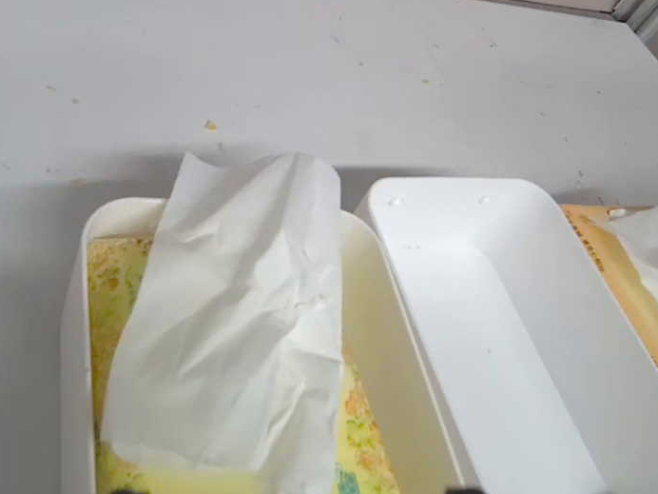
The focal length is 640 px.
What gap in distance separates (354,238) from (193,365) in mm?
102

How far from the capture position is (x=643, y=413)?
33.0cm

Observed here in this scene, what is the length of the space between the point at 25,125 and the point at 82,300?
0.453ft

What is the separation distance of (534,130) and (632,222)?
14.8 centimetres

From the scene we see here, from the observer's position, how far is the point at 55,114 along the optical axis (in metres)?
0.316

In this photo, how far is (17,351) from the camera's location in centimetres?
25.1

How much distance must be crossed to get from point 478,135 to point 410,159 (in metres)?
0.078

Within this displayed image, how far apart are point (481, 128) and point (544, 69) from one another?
14.5 cm

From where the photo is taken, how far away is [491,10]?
59.5cm

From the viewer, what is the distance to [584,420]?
1.166 ft

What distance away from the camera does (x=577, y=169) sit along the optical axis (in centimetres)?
50.1

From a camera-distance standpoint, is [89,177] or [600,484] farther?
[600,484]

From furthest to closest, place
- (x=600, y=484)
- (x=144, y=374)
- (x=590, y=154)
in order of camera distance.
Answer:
(x=590, y=154)
(x=600, y=484)
(x=144, y=374)

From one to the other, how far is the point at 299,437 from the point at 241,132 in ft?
0.647

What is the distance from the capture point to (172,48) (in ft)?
1.246

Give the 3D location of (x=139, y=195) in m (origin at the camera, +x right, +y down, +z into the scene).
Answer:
(-0.095, -0.025, 0.313)

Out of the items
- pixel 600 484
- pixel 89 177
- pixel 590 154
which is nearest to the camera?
pixel 89 177

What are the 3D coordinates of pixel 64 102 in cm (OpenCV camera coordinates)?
(-13.9, -7.2, 32.2)

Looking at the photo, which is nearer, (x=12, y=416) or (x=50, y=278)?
(x=12, y=416)

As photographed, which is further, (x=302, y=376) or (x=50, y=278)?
(x=50, y=278)

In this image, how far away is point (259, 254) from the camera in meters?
0.230

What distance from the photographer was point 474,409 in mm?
336

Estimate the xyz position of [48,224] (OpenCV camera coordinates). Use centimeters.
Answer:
(-12.7, -1.1, 28.4)
